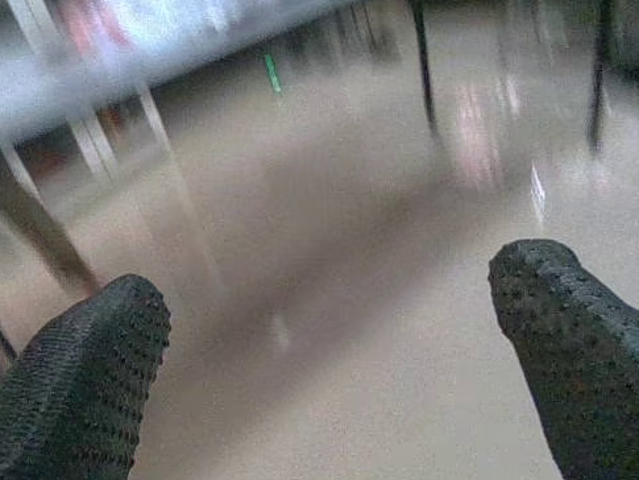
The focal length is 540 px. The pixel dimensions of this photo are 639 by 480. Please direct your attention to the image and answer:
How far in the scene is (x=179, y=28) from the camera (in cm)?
67.3

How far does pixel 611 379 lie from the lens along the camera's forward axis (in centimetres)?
6.9

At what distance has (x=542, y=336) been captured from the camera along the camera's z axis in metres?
0.09

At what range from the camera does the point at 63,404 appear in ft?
0.20

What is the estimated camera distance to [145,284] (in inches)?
4.00

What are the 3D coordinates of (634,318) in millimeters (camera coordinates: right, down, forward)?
(43, 11, 75)

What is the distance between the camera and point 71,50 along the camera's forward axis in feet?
1.99

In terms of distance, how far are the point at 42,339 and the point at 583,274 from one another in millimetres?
85

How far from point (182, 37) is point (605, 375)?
65.5 cm

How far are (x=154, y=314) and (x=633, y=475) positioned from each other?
7.6 centimetres

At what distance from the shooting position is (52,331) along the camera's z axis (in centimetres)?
7.8

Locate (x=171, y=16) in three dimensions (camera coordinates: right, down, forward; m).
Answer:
(-0.182, -0.276, 0.660)

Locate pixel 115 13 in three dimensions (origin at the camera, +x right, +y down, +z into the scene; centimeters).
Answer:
(-23.6, -26.2, 61.4)

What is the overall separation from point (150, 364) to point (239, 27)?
2.011 feet

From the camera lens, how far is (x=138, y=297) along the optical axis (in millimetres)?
94

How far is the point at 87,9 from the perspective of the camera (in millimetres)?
604
